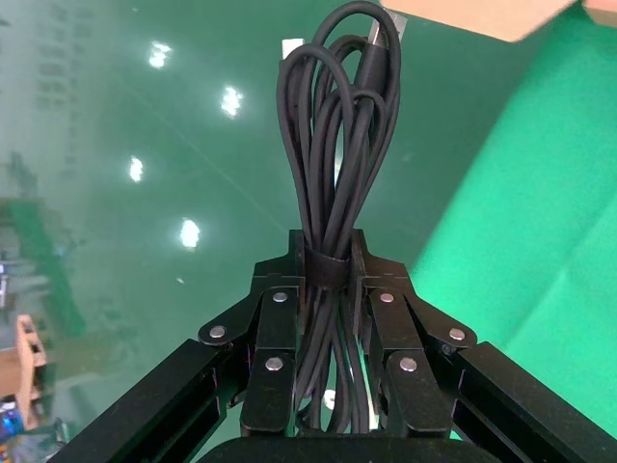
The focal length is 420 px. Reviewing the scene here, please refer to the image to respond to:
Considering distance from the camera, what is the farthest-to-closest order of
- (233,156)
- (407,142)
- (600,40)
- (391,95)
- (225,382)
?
(233,156) → (407,142) → (600,40) → (391,95) → (225,382)

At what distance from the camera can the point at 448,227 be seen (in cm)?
42.4

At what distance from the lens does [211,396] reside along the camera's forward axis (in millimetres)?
100

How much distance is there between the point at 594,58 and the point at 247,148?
16.70 inches

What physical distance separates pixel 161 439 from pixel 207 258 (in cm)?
65.5

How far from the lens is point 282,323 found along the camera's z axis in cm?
11.0

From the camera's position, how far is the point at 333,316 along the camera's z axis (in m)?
0.154

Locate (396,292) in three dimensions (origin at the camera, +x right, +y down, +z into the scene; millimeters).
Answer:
(26, 18, 125)

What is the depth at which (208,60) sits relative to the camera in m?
0.655

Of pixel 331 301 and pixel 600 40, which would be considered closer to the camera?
pixel 331 301

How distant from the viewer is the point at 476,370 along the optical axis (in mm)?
97

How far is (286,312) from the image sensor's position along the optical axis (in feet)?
0.377

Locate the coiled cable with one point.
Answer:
(340, 125)

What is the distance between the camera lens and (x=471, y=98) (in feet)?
1.299

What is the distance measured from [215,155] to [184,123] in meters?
0.108

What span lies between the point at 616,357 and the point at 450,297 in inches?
5.63

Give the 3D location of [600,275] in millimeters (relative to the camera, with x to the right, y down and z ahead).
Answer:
(239, 36, 343)

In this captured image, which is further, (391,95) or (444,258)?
(444,258)
